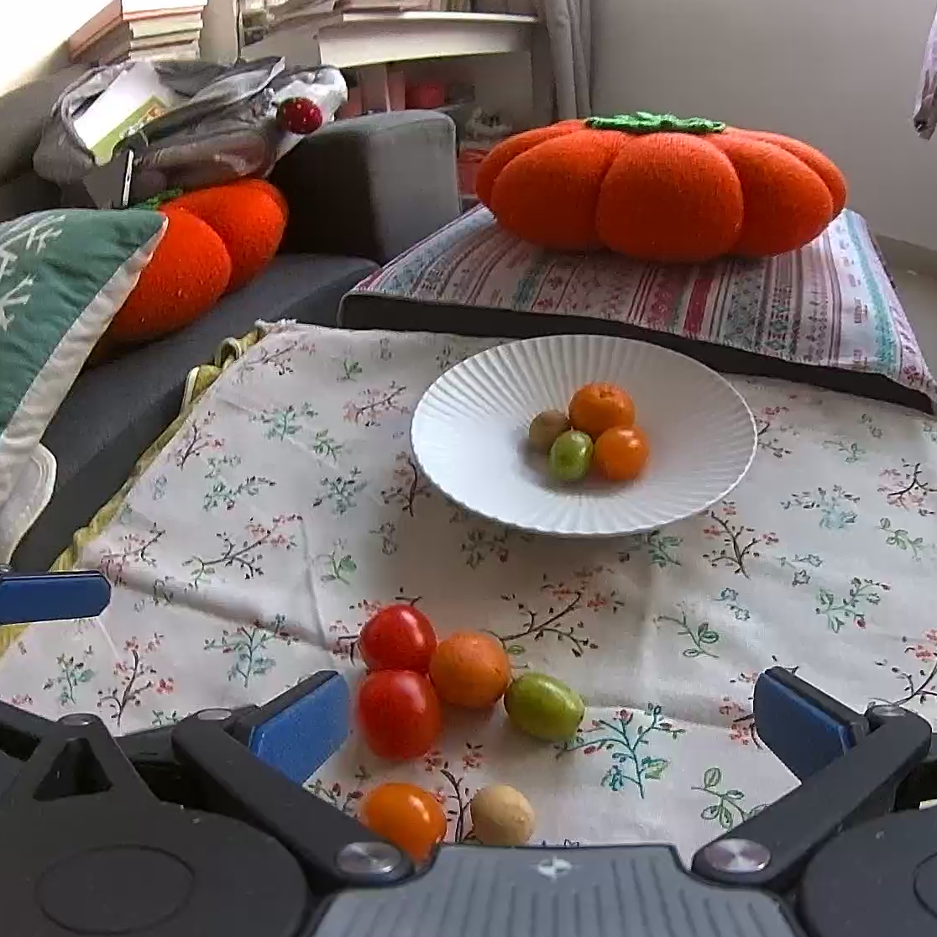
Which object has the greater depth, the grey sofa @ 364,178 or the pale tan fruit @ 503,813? Farther: the grey sofa
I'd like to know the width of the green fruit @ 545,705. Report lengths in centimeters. About 3.6 cm, judging by the image.
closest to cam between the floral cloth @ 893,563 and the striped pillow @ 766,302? Looks like the floral cloth.
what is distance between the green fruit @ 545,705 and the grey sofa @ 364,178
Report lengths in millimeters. About 634 mm, straight-line.
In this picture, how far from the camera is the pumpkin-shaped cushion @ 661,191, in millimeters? Close to 436 mm.
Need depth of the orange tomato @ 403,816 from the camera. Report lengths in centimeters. Depth: 21.7 cm.
